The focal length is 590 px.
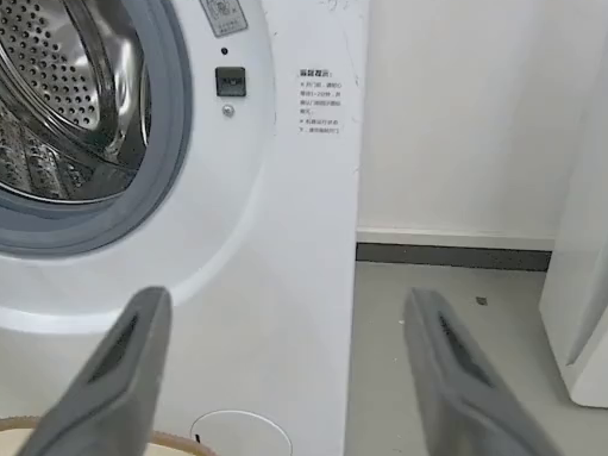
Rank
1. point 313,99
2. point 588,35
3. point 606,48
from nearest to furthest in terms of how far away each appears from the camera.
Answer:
point 313,99, point 606,48, point 588,35

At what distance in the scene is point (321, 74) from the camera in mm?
413

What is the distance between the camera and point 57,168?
0.847 metres

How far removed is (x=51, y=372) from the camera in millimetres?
595

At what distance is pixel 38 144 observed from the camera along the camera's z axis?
0.840 metres

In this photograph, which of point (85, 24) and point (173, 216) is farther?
point (85, 24)

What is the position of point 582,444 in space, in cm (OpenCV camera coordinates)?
(34.8, 27.1, 73.1)

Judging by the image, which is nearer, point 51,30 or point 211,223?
point 211,223

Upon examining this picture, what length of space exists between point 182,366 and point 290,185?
229 millimetres

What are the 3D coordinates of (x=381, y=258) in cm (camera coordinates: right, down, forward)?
(14.0, 5.6, 108.6)

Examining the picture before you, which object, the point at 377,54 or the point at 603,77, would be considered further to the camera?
the point at 377,54

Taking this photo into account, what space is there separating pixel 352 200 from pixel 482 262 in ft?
2.195

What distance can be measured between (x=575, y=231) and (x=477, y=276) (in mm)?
292

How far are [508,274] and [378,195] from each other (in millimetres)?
275

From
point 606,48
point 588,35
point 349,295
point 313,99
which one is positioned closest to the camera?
point 313,99

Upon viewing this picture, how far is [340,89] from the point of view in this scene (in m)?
0.417

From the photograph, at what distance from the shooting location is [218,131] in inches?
18.18

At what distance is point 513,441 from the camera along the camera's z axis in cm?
7.8

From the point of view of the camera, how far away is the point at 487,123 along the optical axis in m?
0.941

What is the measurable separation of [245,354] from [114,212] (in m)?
0.178

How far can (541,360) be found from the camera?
86.6cm

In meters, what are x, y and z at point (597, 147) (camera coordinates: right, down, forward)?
(0.347, -0.095, 0.719)

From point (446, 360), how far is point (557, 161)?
95.1cm
